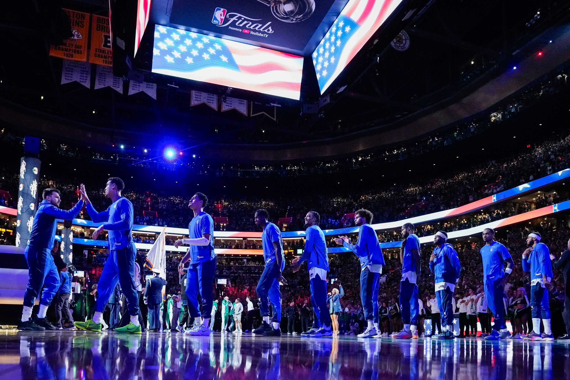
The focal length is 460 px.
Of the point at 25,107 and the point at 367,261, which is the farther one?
the point at 25,107

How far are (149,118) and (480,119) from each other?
22715 mm

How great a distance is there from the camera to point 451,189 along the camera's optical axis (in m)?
31.8

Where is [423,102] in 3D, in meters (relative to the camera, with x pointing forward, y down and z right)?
(28.45, -5.41, 8.60)

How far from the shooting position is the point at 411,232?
7.58m

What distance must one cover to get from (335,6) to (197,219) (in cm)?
492

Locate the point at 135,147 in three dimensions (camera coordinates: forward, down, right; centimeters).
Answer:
(3422, -315, -1113)

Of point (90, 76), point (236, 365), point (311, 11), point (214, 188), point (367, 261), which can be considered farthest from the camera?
point (214, 188)

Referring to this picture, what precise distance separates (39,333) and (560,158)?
80.6ft

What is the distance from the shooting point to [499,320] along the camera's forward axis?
24.9 ft

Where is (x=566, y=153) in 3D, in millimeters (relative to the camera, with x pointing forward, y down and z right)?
(22391, -1764, 13725)

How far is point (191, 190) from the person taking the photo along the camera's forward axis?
1606 inches

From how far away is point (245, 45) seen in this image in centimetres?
967

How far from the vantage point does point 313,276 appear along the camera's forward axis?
6859 millimetres

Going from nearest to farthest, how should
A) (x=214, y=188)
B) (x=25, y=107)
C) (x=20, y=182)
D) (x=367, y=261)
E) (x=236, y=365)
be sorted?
(x=236, y=365) < (x=367, y=261) < (x=20, y=182) < (x=25, y=107) < (x=214, y=188)

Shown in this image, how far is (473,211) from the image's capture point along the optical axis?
3114cm

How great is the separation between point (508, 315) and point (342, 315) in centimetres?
716

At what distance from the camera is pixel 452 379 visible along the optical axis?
1472 millimetres

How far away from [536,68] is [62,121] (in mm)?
29632

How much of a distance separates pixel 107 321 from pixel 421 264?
817 inches

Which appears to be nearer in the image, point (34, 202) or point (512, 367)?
point (512, 367)

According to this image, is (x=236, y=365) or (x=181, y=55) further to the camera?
(x=181, y=55)

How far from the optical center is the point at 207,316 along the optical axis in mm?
5906
